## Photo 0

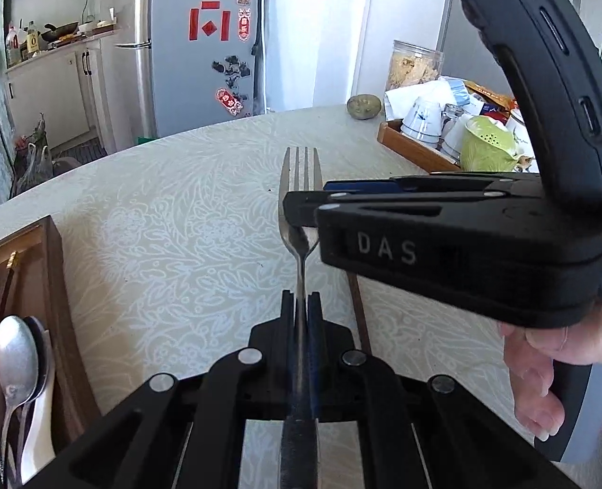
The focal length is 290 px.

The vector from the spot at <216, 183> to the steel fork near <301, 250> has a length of 17.1 centimeters.
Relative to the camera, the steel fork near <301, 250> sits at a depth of 15.2 centimeters.
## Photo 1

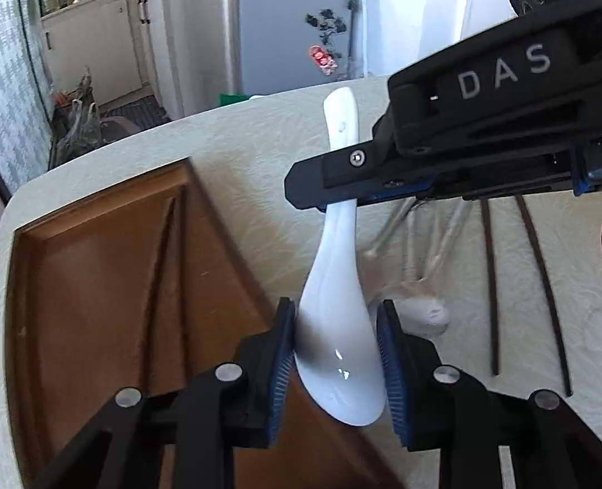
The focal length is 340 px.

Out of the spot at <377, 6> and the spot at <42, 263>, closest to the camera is the spot at <42, 263>.
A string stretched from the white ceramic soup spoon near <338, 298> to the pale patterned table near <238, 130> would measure 28.9 centimeters.
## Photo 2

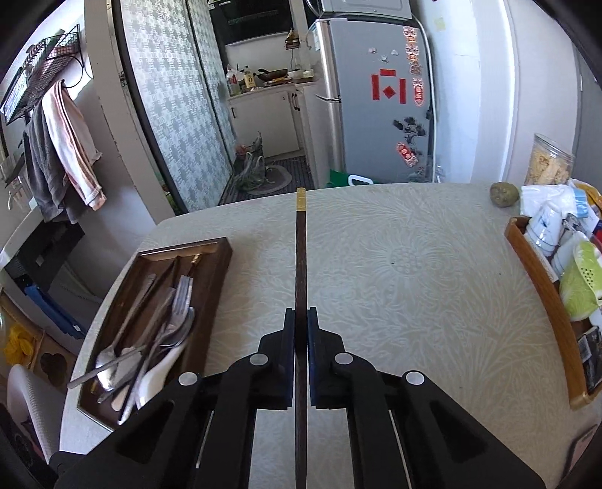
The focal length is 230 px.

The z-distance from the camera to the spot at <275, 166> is 197.4 centimeters.
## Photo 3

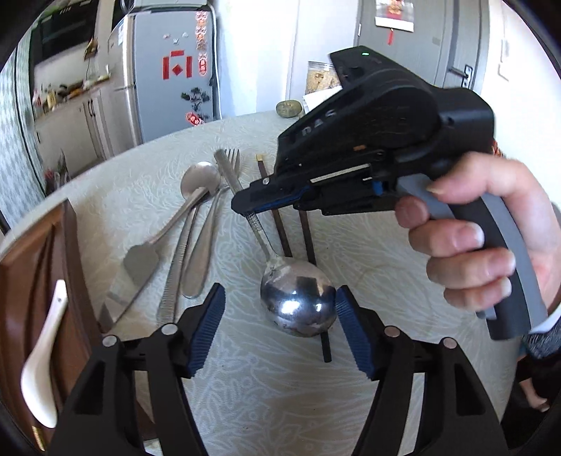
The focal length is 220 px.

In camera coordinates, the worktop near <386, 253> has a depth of 18.2 centimeters.
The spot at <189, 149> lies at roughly 30.7 centimeters from the camera.
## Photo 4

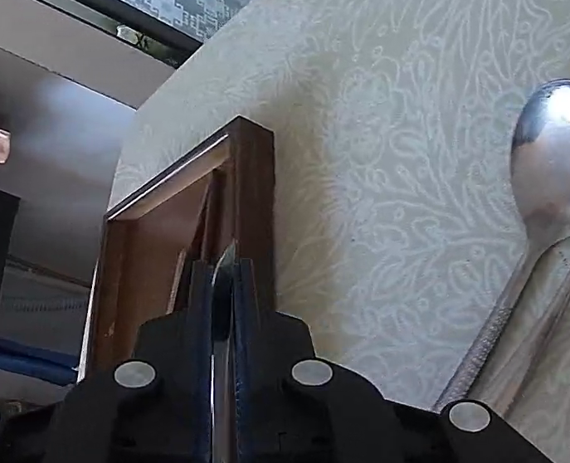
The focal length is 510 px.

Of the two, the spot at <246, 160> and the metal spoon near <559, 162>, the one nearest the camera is the metal spoon near <559, 162>.
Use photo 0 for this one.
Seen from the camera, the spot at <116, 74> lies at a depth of 75.4 centimeters.
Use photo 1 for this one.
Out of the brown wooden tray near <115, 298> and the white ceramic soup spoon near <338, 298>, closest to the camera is the white ceramic soup spoon.
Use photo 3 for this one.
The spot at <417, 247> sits 9.0 centimeters from the camera.
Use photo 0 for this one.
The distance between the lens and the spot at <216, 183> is 28.5 centimeters.
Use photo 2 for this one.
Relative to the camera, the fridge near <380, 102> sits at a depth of 64.0 centimeters.
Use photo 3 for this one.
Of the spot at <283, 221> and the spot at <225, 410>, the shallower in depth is the spot at <225, 410>.
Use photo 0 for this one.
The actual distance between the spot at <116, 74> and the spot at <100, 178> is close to 82.6 centimeters.
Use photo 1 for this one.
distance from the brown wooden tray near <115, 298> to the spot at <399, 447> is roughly 18.7 centimeters
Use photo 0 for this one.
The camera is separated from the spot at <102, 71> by 77.5 centimeters.
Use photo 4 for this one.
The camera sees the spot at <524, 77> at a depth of 18.8 centimeters.
